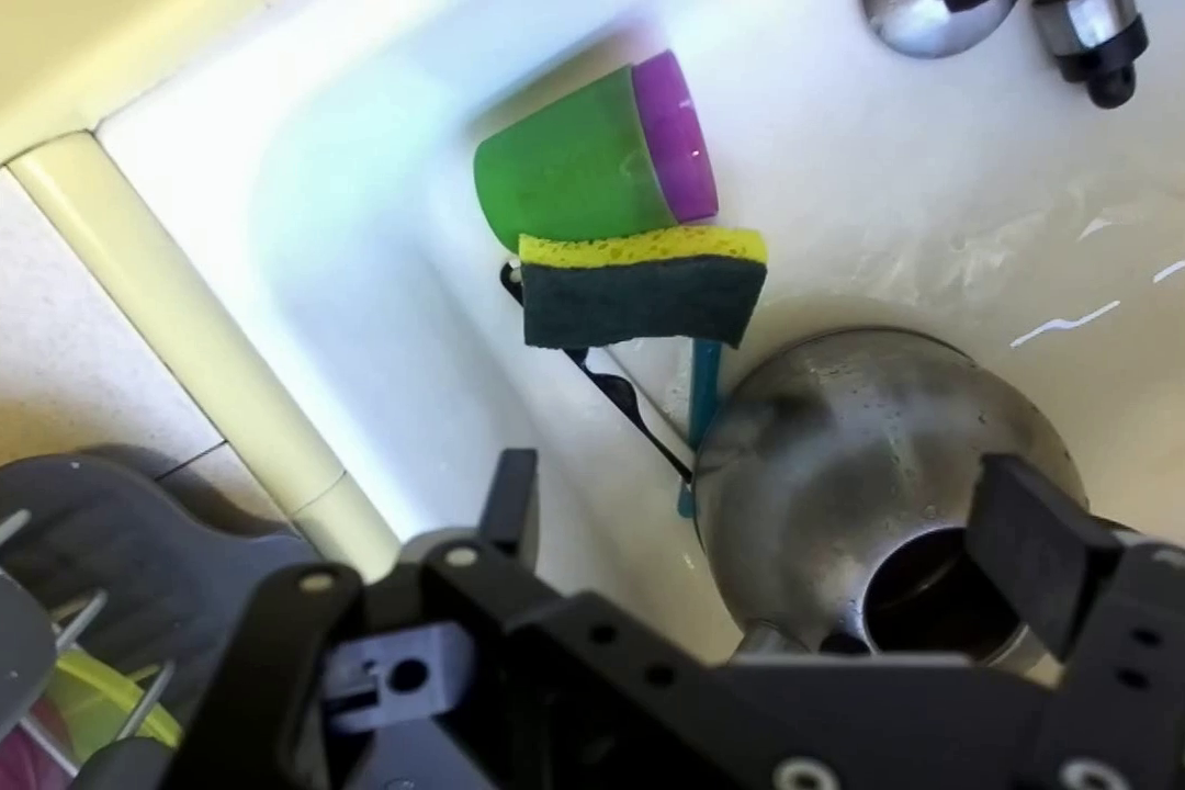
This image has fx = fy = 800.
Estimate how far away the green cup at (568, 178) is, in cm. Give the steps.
True size ≈ 6.2 cm
Edge pixels: (548, 105), (586, 239)
Apparent size = sqrt((586 - 548)^2 + (239 - 105)^2) = 139 px
Depth = focal length * true size / apparent size = 800 * 6.2 / 139 = 35.7 cm
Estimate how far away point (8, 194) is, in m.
0.255
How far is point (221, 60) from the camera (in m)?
0.262
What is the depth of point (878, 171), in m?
0.408
